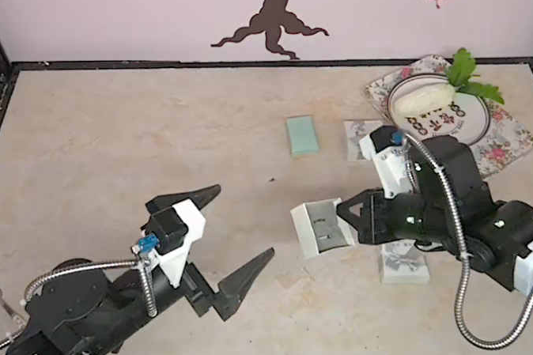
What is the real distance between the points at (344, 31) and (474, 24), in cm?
27.3
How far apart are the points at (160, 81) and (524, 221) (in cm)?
80.6
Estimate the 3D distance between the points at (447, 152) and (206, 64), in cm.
70.0
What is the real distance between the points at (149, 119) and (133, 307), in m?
0.605
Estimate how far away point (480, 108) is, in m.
1.133
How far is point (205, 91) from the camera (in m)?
1.202
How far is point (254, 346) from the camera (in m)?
0.861
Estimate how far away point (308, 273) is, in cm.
93.3
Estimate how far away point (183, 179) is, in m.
1.055
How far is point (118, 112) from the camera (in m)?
1.154
